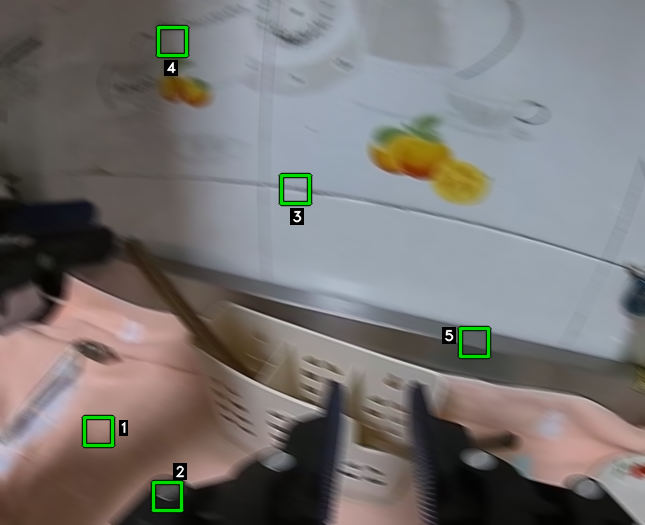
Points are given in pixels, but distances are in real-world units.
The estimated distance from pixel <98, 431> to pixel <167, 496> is 14.7 inches.
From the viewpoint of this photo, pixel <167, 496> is 2.4 inches away.
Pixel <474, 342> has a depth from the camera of 12.7 inches.
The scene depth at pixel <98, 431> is 12.7 inches.
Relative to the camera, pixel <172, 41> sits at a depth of 11.4 inches.
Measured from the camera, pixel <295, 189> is 13.0 inches away.
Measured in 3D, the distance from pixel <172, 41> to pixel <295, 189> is 8.1 inches.
